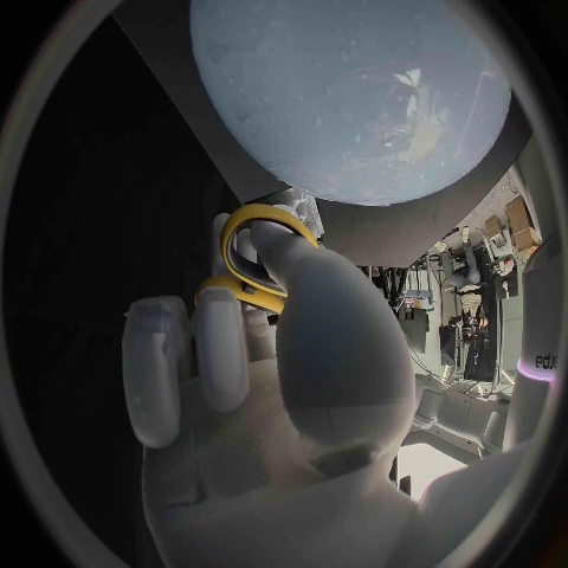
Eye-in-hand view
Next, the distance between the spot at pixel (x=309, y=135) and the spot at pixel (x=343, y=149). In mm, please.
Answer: 13 millimetres.
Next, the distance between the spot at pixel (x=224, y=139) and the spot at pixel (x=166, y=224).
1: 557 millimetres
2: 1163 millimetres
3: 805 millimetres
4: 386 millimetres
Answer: 4
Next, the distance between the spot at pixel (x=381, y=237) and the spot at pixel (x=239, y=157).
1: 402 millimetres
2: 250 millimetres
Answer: 1
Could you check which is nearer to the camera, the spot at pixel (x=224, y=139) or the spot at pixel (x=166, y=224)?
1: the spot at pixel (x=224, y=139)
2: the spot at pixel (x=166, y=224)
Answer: 1
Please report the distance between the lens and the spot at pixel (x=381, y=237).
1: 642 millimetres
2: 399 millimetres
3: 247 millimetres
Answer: 2
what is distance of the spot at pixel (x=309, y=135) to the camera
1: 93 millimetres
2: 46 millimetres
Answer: 2
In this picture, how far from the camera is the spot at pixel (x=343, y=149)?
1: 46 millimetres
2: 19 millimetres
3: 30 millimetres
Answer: 1
